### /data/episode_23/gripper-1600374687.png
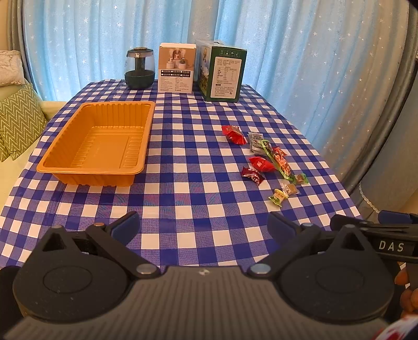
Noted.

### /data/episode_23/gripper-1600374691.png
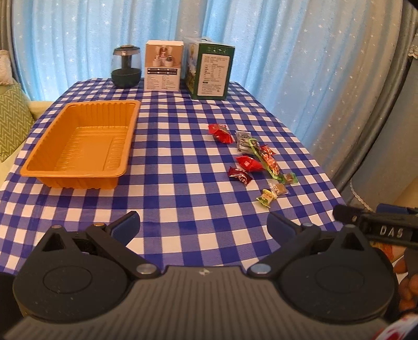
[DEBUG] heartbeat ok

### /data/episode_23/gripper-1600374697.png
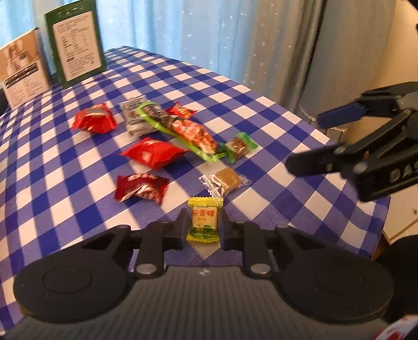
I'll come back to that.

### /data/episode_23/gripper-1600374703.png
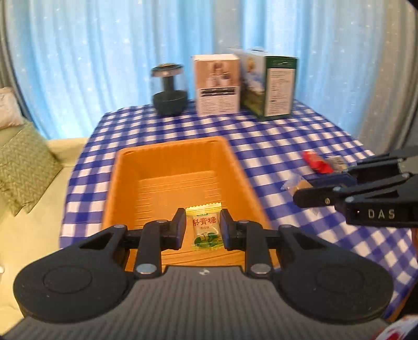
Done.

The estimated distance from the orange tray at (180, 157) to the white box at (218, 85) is thirty centimetres.
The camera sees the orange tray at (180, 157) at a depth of thirty-eight centimetres.
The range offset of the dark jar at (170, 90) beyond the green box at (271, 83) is ten centimetres.
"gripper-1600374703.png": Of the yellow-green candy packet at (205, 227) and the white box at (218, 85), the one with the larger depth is the white box.
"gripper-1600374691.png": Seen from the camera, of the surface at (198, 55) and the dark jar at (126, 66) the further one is the dark jar at (126, 66).
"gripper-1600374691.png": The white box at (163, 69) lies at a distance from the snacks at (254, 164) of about forty-nine centimetres.
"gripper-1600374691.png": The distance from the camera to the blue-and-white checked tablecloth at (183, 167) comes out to forty centimetres.
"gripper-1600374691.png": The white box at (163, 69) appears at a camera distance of sixty-four centimetres.
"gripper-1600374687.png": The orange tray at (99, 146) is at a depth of forty-two centimetres.
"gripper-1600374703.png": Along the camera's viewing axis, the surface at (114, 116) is sixty-six centimetres out.
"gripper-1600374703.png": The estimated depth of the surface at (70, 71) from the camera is seventy-eight centimetres.
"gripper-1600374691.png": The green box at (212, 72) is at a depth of sixty centimetres.
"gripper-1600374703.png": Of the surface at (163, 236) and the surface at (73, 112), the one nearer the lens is the surface at (163, 236).
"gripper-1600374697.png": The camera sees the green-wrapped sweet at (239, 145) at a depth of twenty-two centimetres.
